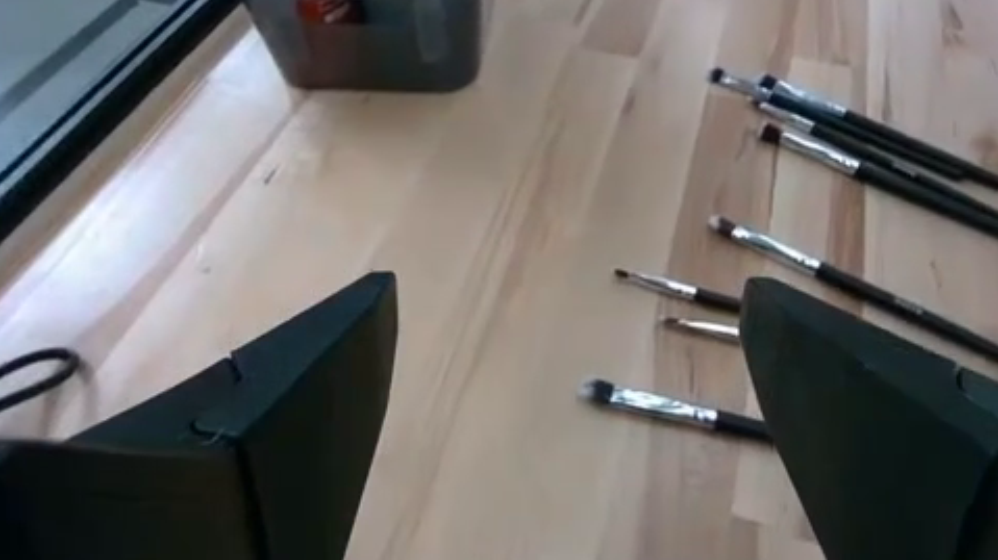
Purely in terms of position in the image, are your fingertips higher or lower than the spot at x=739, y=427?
Higher.
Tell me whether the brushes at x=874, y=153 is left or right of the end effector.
Right.
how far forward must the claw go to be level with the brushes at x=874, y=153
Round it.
25 cm.
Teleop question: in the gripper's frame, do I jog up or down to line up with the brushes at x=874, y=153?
Down.
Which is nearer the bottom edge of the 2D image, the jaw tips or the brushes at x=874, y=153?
The jaw tips.
